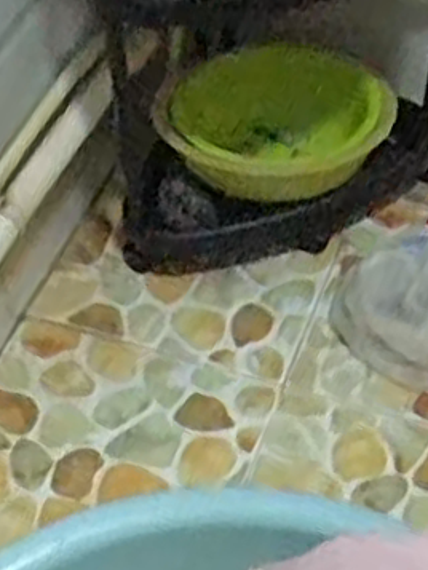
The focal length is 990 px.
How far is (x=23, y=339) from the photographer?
1061mm

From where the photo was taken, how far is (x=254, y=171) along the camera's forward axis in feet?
3.439

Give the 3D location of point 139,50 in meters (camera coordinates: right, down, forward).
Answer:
(-0.063, -0.201, 0.908)

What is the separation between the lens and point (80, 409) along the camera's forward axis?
1010 mm

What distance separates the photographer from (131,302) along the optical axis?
1114mm

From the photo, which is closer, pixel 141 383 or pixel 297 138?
pixel 141 383

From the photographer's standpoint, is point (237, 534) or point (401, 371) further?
point (401, 371)

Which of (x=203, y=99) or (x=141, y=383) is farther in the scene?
(x=203, y=99)

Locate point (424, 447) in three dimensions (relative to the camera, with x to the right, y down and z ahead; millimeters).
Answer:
(205, 158, 945)

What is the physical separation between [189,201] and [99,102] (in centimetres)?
17.6

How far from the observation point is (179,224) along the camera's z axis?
1.098 meters

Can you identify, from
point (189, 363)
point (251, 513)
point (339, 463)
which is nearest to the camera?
point (251, 513)

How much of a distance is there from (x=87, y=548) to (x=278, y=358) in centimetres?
49.7

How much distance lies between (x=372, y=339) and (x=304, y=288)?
0.111 m

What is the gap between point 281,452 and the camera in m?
0.979

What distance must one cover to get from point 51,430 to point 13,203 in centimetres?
22.5

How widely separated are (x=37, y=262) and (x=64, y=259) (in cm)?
3.6

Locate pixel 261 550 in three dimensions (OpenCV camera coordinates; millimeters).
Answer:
(28, 159, 583)

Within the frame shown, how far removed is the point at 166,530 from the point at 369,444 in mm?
408

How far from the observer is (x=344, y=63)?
106.9 cm

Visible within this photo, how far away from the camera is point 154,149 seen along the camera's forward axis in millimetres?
1048

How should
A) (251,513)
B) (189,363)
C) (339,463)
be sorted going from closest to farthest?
(251,513)
(339,463)
(189,363)

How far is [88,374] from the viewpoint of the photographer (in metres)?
1.026
